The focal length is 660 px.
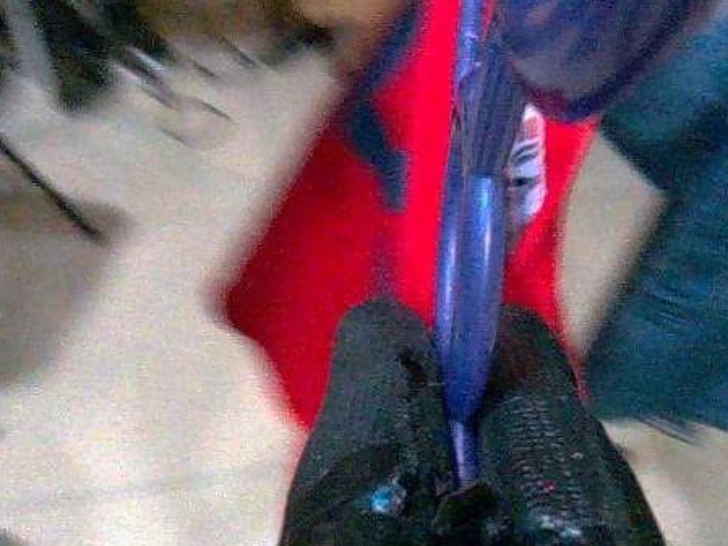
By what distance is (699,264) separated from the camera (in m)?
0.38

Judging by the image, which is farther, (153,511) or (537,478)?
(153,511)

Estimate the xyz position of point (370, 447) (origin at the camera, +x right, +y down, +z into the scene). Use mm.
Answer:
(1, 17, 62)

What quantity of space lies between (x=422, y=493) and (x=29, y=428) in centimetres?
100.7

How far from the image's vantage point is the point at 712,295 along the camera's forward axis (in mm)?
379

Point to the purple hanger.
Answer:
(467, 229)

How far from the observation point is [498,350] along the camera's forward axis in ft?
0.25

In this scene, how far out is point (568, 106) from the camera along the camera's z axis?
0.06 metres

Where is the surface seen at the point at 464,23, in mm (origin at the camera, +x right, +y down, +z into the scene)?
(16, -40, 104)

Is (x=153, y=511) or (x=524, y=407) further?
(x=153, y=511)

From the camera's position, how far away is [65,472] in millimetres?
887

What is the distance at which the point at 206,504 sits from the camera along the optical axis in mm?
868

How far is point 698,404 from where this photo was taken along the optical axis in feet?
1.40

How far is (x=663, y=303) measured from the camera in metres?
0.40

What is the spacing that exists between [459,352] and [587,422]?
1.5cm

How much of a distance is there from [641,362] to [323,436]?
15.52 inches

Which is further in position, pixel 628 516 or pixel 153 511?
pixel 153 511
